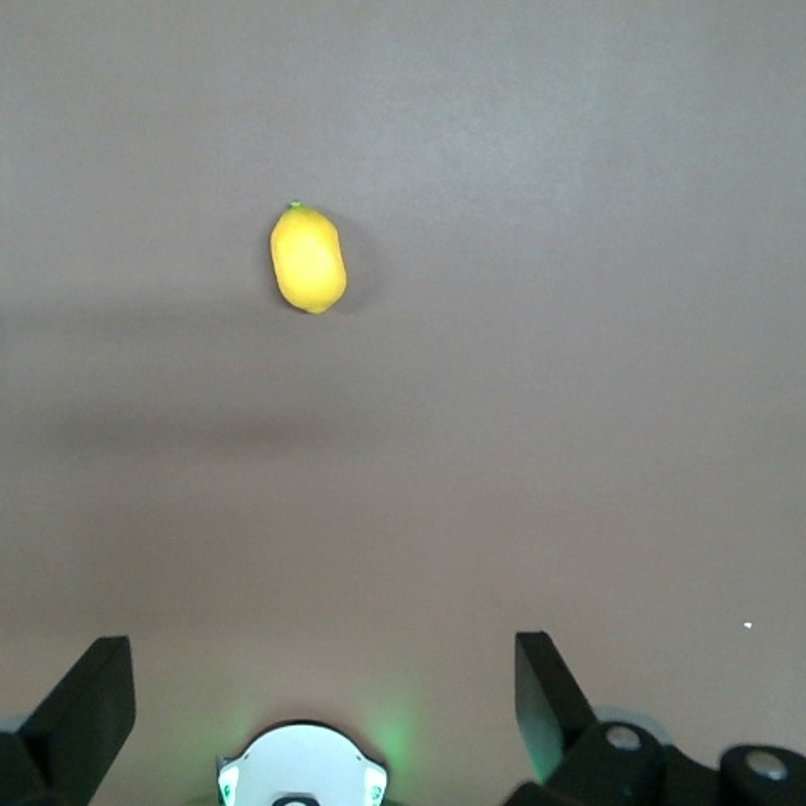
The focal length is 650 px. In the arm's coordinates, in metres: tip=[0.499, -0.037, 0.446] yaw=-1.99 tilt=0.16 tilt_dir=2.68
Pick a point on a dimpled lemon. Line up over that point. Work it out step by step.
Dimpled lemon: pixel (306, 252)
Going straight down, the gripper lands at: (354, 335)
Error right in the picture ≈ -0.038 m
Error up in the picture ≈ 0.077 m
Picture right, in the arm's axes = (cos(yaw), sin(yaw)) = (cos(-1.99), sin(-1.99)) = (-0.407, -0.913)
Picture up, in the arm's axes = (-sin(yaw), cos(yaw)) = (0.913, -0.407)
Move = error right * picture right + error up * picture up = -0.038 * (-0.407, -0.913) + 0.077 * (0.913, -0.407) = (0.086, 0.003) m
Goal = tip + move = (0.499, -0.037) + (0.086, 0.003) = (0.585, -0.034) m
Length of the move = sqrt(0.086^2 + 0.003^2) = 0.086 m
Lined up before the move (within 0.02 m)? 0.086 >= 0.02, so no
